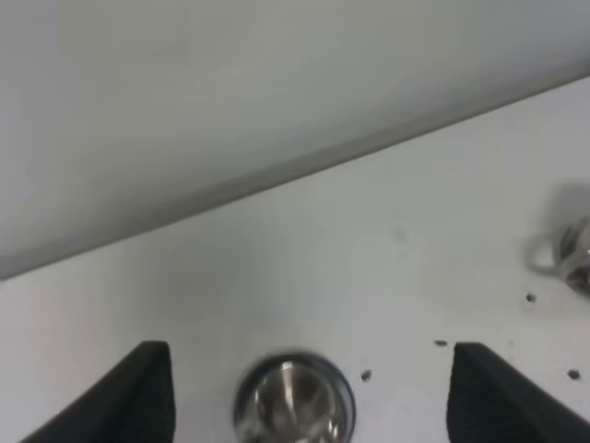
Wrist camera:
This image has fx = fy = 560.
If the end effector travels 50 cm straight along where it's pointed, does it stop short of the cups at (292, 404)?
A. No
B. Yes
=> A
